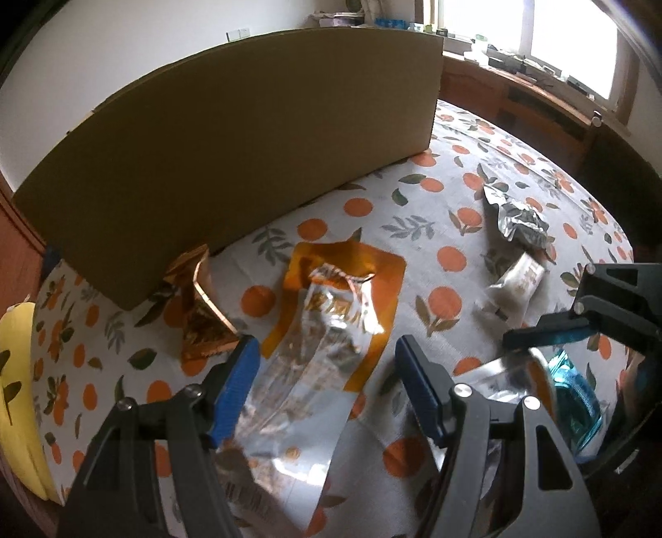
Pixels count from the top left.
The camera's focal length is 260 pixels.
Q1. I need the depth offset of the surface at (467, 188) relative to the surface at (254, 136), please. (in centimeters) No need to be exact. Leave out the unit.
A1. 7

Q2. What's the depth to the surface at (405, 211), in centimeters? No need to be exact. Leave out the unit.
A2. 17

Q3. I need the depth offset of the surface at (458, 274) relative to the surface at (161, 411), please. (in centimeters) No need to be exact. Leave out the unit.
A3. 8

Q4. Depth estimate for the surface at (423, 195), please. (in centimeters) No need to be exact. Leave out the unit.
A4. 18

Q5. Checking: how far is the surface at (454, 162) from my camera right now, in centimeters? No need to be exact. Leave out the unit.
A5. 21

